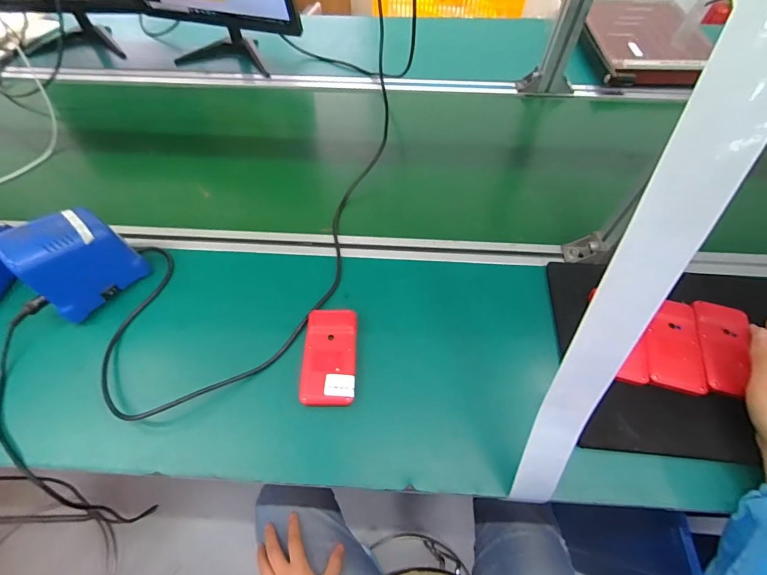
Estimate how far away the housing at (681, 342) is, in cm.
46.2
